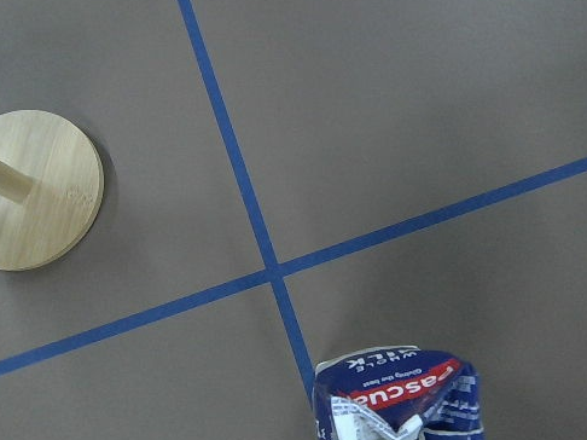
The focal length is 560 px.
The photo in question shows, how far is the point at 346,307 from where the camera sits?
15.98 inches

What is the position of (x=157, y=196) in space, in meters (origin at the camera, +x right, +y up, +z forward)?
(-0.104, 0.018, 0.432)

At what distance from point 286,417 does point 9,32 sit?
1.261 feet

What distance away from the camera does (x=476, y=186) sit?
1.376ft

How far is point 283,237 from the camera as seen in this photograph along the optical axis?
420 mm

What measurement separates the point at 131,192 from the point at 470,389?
31.0 cm

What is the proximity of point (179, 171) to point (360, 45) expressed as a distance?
17.6 centimetres

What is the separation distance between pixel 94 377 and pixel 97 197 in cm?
13.1

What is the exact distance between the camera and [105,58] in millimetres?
461

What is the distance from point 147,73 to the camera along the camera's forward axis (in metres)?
0.46

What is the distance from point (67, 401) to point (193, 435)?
0.309ft

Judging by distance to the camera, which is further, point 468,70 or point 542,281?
point 468,70

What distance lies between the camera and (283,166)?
1.416 ft

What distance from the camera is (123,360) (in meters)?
0.41

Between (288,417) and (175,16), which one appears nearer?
(288,417)

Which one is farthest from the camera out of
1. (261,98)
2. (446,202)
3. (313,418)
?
(261,98)

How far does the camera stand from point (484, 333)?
0.40m

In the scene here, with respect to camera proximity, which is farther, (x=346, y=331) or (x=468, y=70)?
(x=468, y=70)

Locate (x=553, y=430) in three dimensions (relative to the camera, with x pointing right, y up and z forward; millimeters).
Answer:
(176, -143, 380)

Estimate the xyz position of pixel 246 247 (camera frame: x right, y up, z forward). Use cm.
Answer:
(-3.5, -2.0, 42.0)

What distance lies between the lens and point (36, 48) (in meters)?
0.47

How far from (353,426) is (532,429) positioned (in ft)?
0.77

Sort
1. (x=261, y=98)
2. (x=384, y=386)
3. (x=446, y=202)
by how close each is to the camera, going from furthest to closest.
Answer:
(x=261, y=98), (x=446, y=202), (x=384, y=386)
